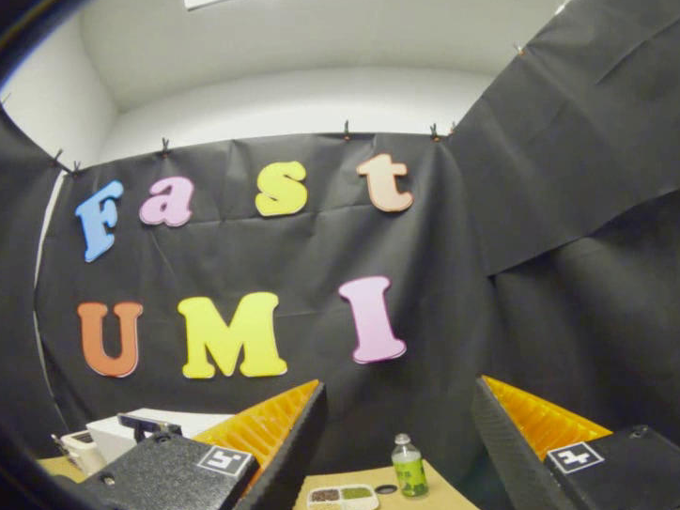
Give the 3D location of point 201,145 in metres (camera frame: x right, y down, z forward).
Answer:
(-0.571, -0.492, 1.034)

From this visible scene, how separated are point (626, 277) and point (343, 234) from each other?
82.1cm

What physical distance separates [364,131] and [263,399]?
1.186m

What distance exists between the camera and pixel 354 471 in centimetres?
66.9

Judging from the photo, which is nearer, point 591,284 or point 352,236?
point 591,284

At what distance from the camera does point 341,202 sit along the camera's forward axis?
1031mm

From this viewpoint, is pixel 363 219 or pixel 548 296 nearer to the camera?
pixel 548 296

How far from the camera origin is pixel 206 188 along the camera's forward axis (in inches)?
39.63

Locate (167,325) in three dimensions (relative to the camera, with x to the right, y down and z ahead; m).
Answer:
(-0.579, 0.250, 0.845)

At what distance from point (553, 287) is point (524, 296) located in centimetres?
12.4

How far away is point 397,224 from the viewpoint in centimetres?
100.1

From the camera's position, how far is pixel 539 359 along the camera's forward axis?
65.3 centimetres

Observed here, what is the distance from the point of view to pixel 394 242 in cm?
97.2

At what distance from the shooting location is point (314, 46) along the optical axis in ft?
4.794

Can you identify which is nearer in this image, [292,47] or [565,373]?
[565,373]

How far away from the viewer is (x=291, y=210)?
100.3cm

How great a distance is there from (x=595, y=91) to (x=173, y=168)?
1.387 m

